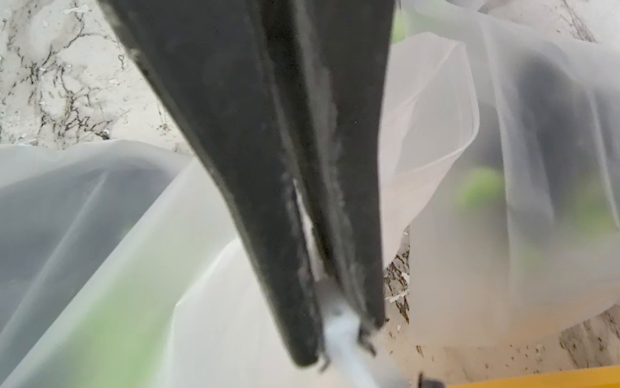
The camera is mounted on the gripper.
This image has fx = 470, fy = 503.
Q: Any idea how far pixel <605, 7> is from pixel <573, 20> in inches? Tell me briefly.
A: Just about 1.9 in.
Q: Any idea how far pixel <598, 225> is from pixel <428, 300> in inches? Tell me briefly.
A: Just about 4.8 in.
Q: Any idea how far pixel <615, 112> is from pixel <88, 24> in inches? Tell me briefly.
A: Just about 15.1 in.
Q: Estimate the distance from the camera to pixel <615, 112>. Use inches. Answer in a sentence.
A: The depth is 12.5 in.
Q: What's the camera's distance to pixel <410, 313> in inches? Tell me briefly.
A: Depth: 11.9 in.
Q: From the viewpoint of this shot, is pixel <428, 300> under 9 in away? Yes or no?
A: no
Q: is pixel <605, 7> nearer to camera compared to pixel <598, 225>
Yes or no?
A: no
